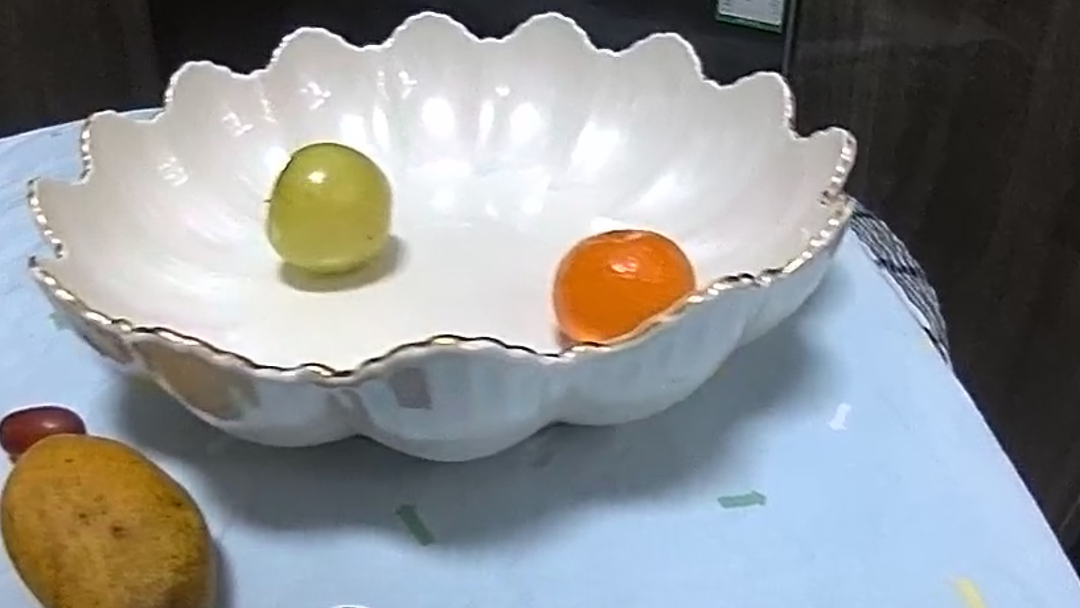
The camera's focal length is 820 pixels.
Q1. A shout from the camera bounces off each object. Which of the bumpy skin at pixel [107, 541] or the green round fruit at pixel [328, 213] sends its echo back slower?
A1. The green round fruit

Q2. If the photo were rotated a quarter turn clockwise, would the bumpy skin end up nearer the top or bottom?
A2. Top

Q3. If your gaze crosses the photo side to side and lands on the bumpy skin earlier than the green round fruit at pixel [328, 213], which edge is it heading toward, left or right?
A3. Right

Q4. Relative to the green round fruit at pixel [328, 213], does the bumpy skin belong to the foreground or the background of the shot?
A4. The foreground

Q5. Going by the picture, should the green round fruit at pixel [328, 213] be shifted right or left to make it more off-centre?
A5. Left

